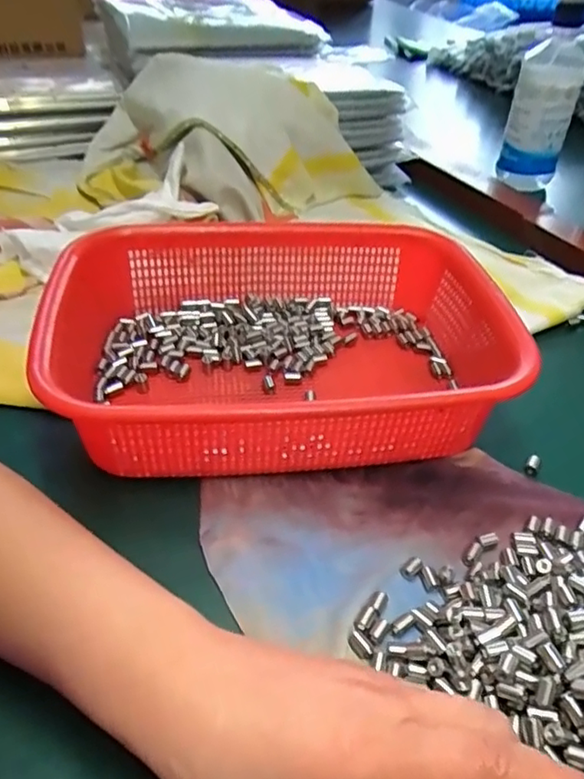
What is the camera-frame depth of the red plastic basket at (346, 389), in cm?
39.7
